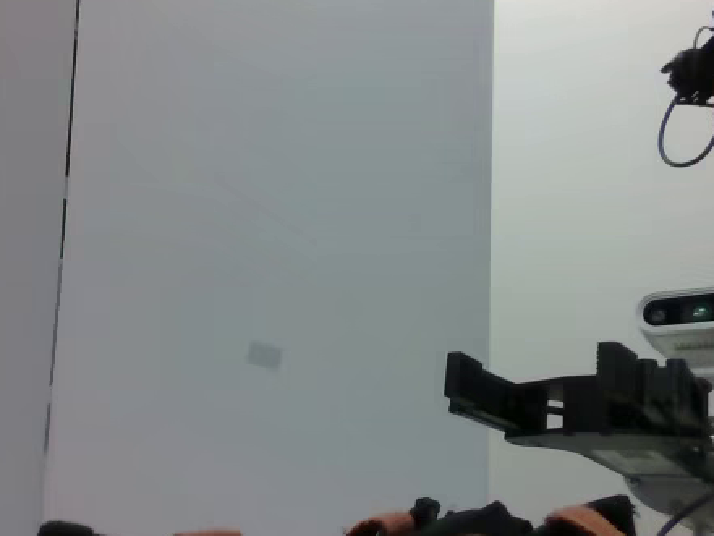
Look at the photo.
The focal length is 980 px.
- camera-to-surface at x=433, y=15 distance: 881 mm.
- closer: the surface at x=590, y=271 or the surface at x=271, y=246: The surface at x=271, y=246.
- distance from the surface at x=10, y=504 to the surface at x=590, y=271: 601 mm.
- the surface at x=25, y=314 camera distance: 832 mm.
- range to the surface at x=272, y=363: 862 mm.
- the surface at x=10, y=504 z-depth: 818 mm.
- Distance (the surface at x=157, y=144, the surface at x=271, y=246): 143 mm.
